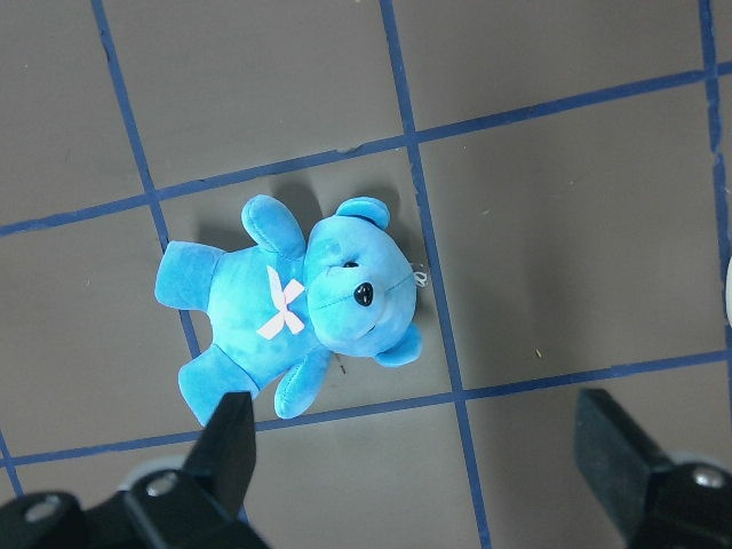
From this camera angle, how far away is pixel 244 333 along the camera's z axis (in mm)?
423

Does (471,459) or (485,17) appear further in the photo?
(471,459)

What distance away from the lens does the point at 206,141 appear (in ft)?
1.508

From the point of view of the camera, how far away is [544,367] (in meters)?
0.460

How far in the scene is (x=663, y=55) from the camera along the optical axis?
41.4 cm

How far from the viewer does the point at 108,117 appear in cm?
46.6

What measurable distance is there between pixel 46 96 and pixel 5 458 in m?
0.358

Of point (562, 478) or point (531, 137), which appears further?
point (562, 478)

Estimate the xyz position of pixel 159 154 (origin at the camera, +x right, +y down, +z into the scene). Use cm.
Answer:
(-18.6, -10.4, 46.6)

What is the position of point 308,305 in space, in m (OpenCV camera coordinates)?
(-0.049, 0.025, 0.413)

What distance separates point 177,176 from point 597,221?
362mm

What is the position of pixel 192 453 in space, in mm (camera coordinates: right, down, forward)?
(-39, 39, 115)

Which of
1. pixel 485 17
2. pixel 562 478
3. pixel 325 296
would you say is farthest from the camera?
pixel 562 478

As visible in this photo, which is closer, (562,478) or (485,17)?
(485,17)

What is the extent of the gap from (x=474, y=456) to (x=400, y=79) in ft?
1.103

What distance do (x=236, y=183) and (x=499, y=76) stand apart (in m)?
0.239

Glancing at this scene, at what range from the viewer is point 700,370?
44.8 centimetres

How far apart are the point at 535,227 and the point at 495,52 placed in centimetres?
14.5

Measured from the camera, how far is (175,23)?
17.60 inches

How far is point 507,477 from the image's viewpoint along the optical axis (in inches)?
18.87

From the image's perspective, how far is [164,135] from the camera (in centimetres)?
46.3

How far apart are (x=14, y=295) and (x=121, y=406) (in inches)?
5.76

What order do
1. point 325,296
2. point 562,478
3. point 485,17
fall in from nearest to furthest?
point 325,296 → point 485,17 → point 562,478
